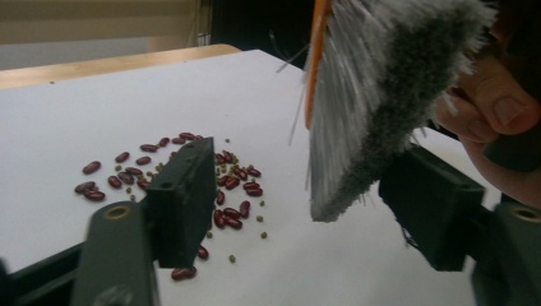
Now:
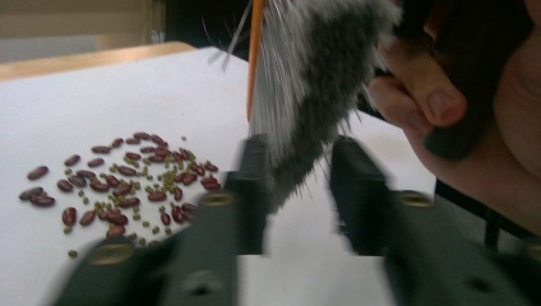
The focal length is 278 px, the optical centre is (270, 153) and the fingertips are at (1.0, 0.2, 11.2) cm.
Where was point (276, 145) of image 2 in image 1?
[343, 153]
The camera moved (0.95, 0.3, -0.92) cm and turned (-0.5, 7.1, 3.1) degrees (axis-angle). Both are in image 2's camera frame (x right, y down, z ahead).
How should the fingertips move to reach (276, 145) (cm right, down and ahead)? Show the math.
Same point in image 1: (343, 153)
Lens distortion: small
Without the rotation = (343, 153) rotated by (0.5, -7.1, -3.1) degrees = (307, 148)
Shift in x = 307 − 276 = 31 px
Pixels from centre = 307 − 270 = 37 px
Depth = (focal length × move right − pixels from centre × move ahead) ÷ shift = (278 × 0.95 − 37 × (-0.92)) ÷ 31 = (264.1 − (-34.04)) ÷ 31 = 298.14 ÷ 31 = 9.6 cm
Right of the camera = (x − centre x) × depth ÷ focal length = (276 − 270) × 9.6 ÷ 278 = 0.2 cm
Down from the camera = (y − centre y) × depth ÷ focal length = (145 − 153) × 9.6 ÷ 278 = -0.3 cm
Offset = (right, down, depth) − fingertips = (0.2, -0.3, 9.6) − (1.0, 0.2, 11.2) = (-0.8, -0.5, -1.6) cm
Between the fingers? yes
